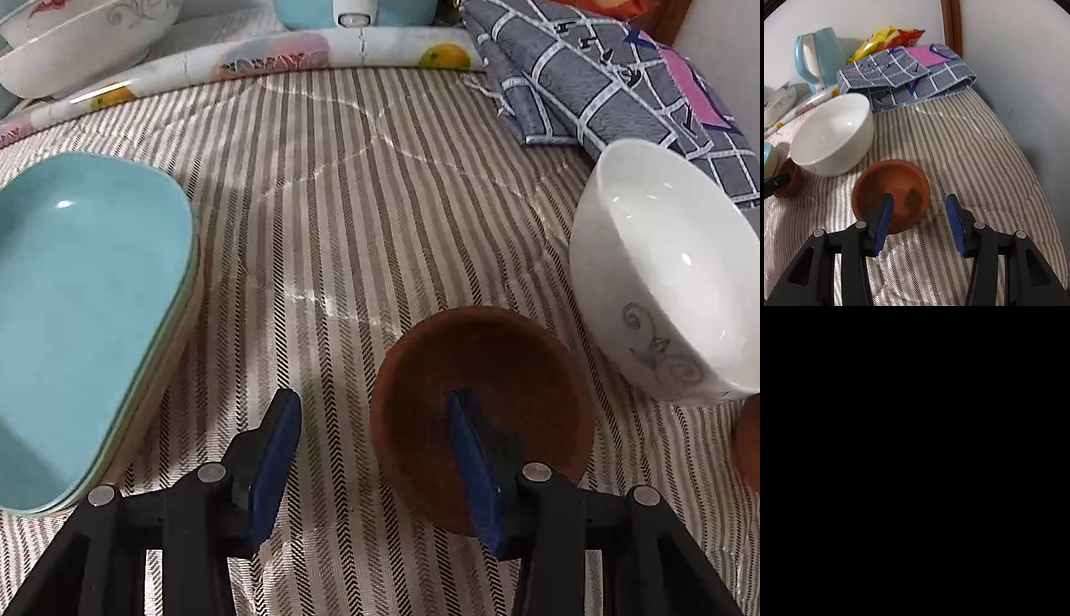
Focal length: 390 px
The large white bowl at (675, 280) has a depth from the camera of 14.8 cm.
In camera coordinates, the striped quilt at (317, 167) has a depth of 18.5 cm.
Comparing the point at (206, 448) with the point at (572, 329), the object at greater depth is the point at (572, 329).
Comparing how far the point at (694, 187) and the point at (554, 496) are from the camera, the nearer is the point at (554, 496).
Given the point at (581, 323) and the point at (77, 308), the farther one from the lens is the point at (581, 323).
